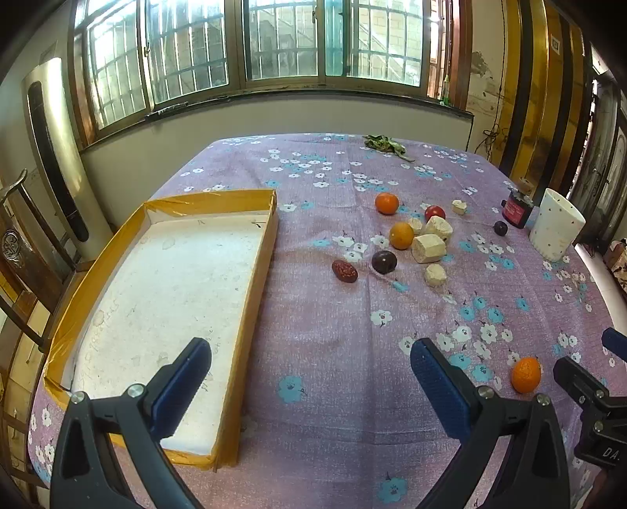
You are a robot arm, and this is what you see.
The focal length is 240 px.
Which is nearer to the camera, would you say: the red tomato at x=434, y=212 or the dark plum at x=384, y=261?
the dark plum
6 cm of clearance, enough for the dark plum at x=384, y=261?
yes
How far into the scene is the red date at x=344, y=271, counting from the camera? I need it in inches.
9.6 in
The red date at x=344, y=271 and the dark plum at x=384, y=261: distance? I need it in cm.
4.5 cm
